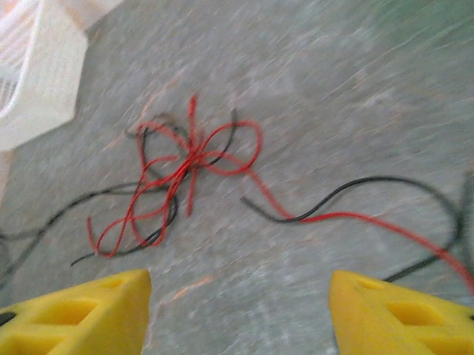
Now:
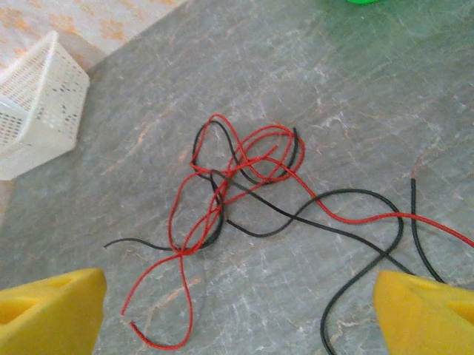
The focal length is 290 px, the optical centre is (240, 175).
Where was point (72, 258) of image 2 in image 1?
[74, 240]
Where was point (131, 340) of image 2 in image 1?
hidden
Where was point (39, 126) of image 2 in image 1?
[32, 95]
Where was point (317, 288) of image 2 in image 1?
hidden
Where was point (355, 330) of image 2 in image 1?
out of view
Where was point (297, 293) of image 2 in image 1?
[326, 308]
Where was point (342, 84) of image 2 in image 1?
[392, 53]
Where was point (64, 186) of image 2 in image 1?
[64, 160]
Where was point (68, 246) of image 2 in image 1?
[69, 227]
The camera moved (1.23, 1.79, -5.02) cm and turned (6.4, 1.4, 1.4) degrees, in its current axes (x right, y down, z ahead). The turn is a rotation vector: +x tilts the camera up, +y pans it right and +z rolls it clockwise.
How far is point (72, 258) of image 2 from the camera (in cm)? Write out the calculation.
In image 1: (74, 240)
Lens distortion: small
Corrected for the turn = (74, 240) rotated by (-6.4, -1.4, -1.4) degrees = (61, 281)
Shift in y = 281 - 258 = 23 px
Pixels from centre = 281 - 175 = 106 px
Depth = (focal length · move down - pixels from centre · move ahead) / shift = (290 · 1.79 - 106 · (-5.02)) / 23 = (519.1 - (-532.12)) / 23 = 1051.22 / 23 = 45.7 cm
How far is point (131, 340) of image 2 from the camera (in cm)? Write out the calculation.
In image 1: hidden, so can't triangulate
Depth by eye ≈ 34.2 cm
